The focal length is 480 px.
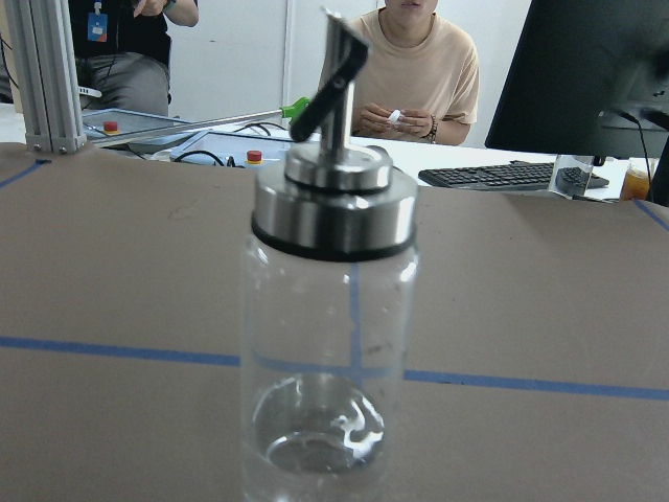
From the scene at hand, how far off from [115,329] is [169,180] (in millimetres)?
311

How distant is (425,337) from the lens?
1.181ft

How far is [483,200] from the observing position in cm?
65.0

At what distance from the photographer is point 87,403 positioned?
0.893 feet

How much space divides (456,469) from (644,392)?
0.535ft

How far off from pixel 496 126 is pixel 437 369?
21.32 inches

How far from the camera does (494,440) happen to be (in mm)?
276

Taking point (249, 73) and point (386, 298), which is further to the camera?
point (249, 73)

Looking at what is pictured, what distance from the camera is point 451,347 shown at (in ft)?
1.16

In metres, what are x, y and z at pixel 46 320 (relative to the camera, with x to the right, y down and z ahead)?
(-0.200, 0.049, 0.334)

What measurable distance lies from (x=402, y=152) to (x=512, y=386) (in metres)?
0.97

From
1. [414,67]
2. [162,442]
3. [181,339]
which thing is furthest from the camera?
[414,67]

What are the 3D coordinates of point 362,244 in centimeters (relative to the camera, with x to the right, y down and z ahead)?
(0.7, -0.1, 13.7)

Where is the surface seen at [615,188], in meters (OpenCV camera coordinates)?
(0.638, -0.139, 1.102)

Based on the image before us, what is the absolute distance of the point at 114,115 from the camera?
3.894 feet

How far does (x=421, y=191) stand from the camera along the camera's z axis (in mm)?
658

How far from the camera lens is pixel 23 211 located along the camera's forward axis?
485 mm

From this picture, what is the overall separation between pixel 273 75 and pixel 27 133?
192.1 cm

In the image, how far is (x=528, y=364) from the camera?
1.126 feet

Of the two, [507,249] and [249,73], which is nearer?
[507,249]

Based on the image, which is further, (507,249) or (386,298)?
(507,249)

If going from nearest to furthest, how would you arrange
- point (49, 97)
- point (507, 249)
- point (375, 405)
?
point (375, 405) < point (507, 249) < point (49, 97)

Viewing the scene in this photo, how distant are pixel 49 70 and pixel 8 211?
0.21 metres
